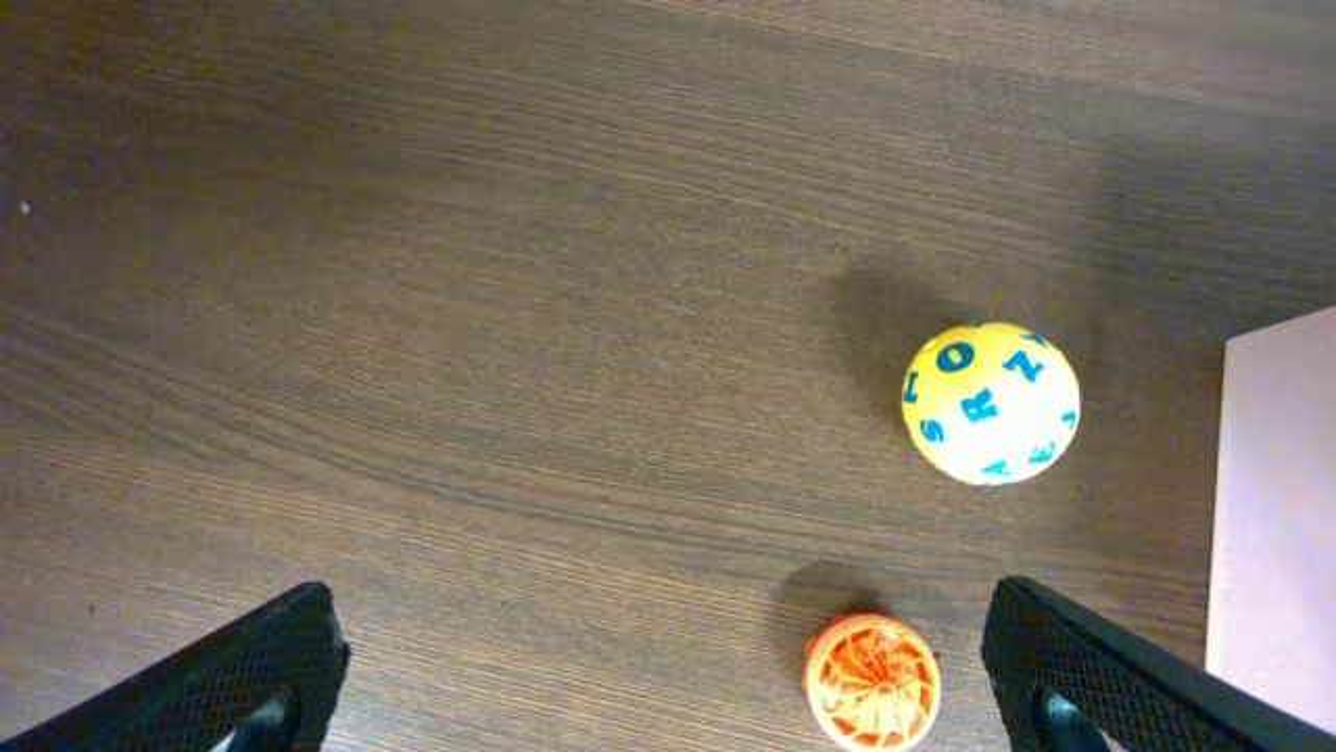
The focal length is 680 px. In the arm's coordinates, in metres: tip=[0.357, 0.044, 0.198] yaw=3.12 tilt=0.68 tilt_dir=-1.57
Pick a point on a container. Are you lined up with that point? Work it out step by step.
Container: at (1284, 523)
Where the gripper would land, going straight down: (676, 559)
Error right in the picture ≈ 0.236 m
Error up in the picture ≈ 0.016 m
Picture right, in the arm's axes = (cos(yaw), sin(yaw)) = (cos(3.12), sin(3.12)) = (-1.000, 0.022)
Picture up, in the arm's axes = (-sin(yaw), cos(yaw)) = (-0.022, -1.000)
Move = error right · picture right + error up · picture up = 0.236 · (-1.000, 0.022) + 0.016 · (-0.022, -1.000) = (-0.236, -0.011) m
New position = tip + move = (0.357, 0.044) + (-0.236, -0.011) = (0.121, 0.033) m
Length of the move = √((-0.236)² + (-0.011)²) = 0.236 m
Lined up (within 0.02 m)? 0.236 ≥ 0.02, so no
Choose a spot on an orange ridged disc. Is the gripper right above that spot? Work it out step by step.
Orange ridged disc: at (875, 684)
Where the gripper would land, going straight down: (676, 559)
Error right in the picture ≈ 0.078 m
Error up in the picture ≈ -0.045 m
Picture right, in the arm's axes = (cos(yaw), sin(yaw)) = (cos(3.12), sin(3.12)) = (-1.000, 0.022)
Picture up, in the arm's axes = (-sin(yaw), cos(yaw)) = (-0.022, -1.000)
Move = error right · picture right + error up · picture up = 0.078 · (-1.000, 0.022) + (-0.045) · (-0.022, -1.000) = (-0.077, 0.047) m
New position = tip + move = (0.357, 0.044) + (-0.077, 0.047) = (0.280, 0.091) m
Length of the move = √((-0.077)² + 0.047²) = 0.090 m
Lined up (within 0.02 m)? 0.090 ≥ 0.02, so no
